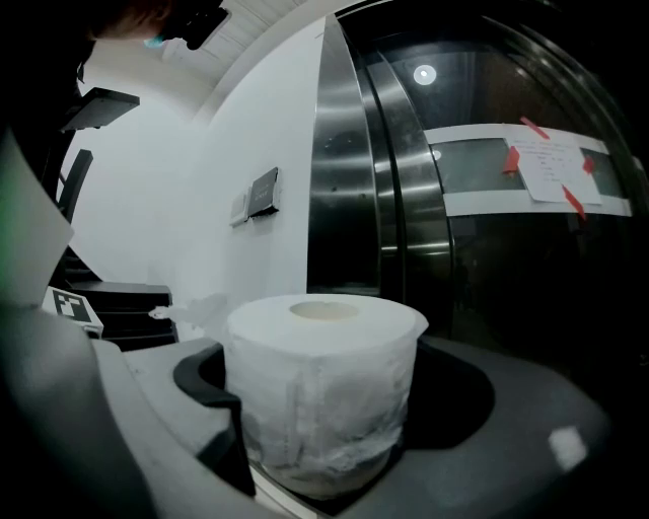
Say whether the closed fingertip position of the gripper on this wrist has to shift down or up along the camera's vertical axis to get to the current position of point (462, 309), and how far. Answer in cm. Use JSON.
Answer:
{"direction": "down", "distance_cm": 4.8}

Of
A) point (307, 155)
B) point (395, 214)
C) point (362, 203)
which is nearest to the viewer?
point (362, 203)

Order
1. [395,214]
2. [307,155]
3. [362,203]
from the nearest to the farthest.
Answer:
[362,203], [307,155], [395,214]

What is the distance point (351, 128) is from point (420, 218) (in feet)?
0.752

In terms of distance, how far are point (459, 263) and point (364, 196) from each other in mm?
260

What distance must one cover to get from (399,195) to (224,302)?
1.621ft

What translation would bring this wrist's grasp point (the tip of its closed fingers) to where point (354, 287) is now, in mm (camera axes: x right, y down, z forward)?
(32, -27, 25)

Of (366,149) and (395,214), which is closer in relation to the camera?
(366,149)

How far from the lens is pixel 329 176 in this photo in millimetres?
155

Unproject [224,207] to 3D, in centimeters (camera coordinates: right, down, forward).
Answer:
(-30.2, -15.1, 39.8)

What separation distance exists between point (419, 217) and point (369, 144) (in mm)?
217

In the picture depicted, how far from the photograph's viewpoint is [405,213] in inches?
11.88

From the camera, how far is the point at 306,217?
231 millimetres

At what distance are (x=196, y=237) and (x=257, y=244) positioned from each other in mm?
458

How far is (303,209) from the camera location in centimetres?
23.6

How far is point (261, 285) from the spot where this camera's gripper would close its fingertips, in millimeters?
202

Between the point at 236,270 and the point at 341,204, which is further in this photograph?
the point at 236,270

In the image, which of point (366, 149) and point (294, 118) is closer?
point (366, 149)

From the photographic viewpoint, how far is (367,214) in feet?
0.429

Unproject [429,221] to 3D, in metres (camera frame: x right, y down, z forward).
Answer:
(0.214, -0.075, 0.276)

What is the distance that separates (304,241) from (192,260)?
0.603 metres

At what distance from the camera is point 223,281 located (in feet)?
1.164

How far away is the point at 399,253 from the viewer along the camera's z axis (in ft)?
0.988

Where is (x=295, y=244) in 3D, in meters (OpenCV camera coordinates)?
(-0.047, -0.021, 0.237)

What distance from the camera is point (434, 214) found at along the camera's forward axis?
10.69 inches

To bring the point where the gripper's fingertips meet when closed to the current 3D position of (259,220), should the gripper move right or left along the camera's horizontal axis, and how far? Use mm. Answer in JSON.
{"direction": "left", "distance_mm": 130}

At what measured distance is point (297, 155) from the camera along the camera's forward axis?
26.2 centimetres
